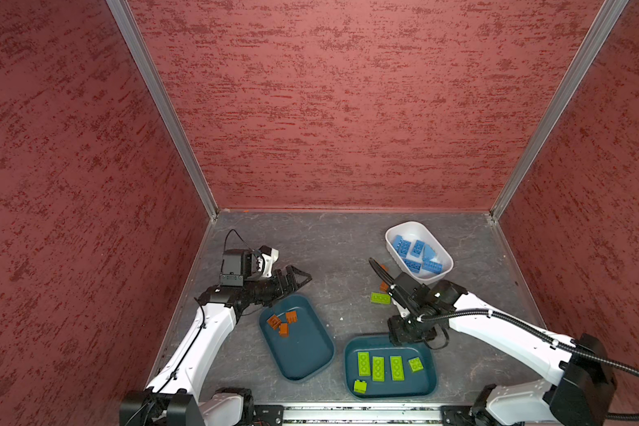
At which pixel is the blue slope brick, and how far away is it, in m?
(428, 253), 1.109 m
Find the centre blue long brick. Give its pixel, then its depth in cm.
(416, 250), 109.9 cm
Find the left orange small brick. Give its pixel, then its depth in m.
(275, 322), 0.904 m
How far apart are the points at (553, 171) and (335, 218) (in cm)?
77.6
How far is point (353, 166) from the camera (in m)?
1.11
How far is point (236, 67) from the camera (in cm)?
84.6
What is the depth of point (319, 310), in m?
0.96
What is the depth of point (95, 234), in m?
0.68
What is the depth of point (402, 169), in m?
1.12
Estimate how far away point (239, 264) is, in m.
0.64
